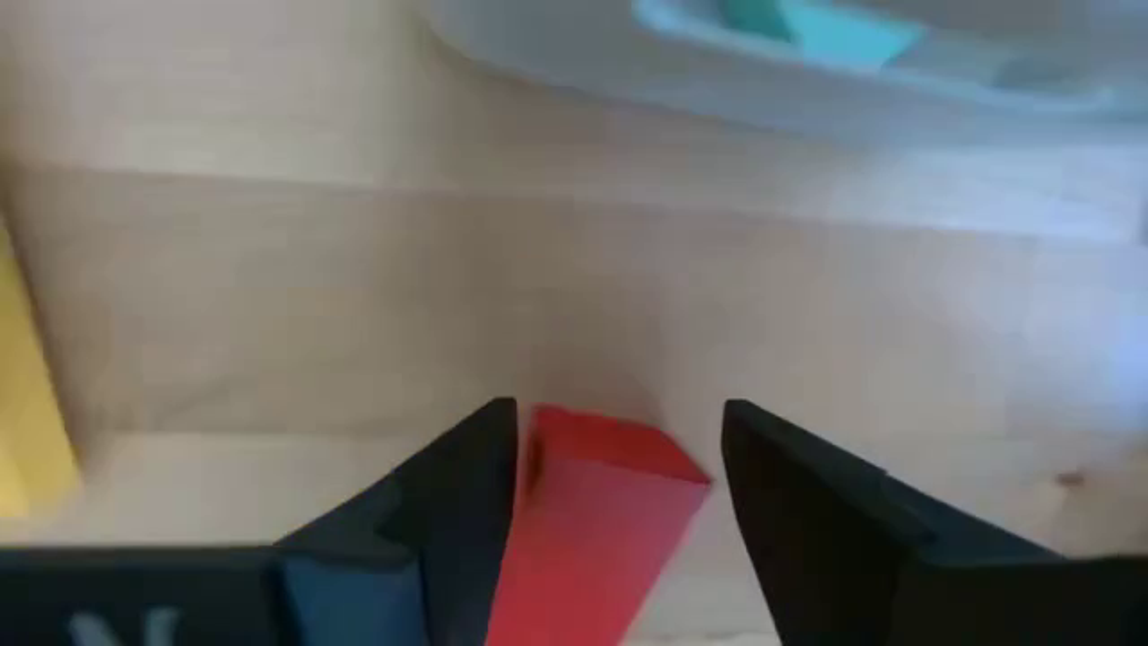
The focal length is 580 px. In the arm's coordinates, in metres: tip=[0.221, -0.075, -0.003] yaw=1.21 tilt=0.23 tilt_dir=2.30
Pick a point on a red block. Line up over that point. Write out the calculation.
Red block: at (601, 521)
Where the gripper would land: (616, 397)
Offset right in the image ≈ -0.006 m
Offset up in the image ≈ -0.015 m
Image right, in the arm's axes = (cos(yaw), sin(yaw)) = (cos(1.21), sin(1.21)) = (0.353, 0.936)
Image up, in the arm's axes = (-sin(yaw), cos(yaw)) = (-0.936, 0.353)
Move = offset right · image right + offset up · image up = -0.006 · (0.353, 0.936) + (-0.015) · (-0.936, 0.353) = (0.012, -0.011) m
New position = tip + move = (0.221, -0.075) + (0.012, -0.011) = (0.233, -0.086) m
Distance to move = √(0.012² + (-0.011)²) = 0.016 m
Lined up before moving (within 0.02 m)? 0.016 < 0.02, so yes
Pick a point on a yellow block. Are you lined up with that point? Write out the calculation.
Yellow block: at (33, 422)
Where the gripper would land: (616, 397)
Offset right in the image ≈ -0.109 m
Offset up in the image ≈ 0.000 m
Image right, in the arm's axes = (cos(yaw), sin(yaw)) = (cos(1.21), sin(1.21)) = (0.353, 0.936)
Image up, in the arm's axes = (-sin(yaw), cos(yaw)) = (-0.936, 0.353)
Move = offset right · image right + offset up · image up = -0.109 · (0.353, 0.936) + 0.000 · (-0.936, 0.353) = (-0.038, -0.102) m
New position = tip + move = (0.221, -0.075) + (-0.038, -0.102) = (0.183, -0.177) m
Distance to move = √((-0.038)² + (-0.102)²) = 0.109 m
Lined up (within 0.02 m)? 0.109 ≥ 0.02, so no
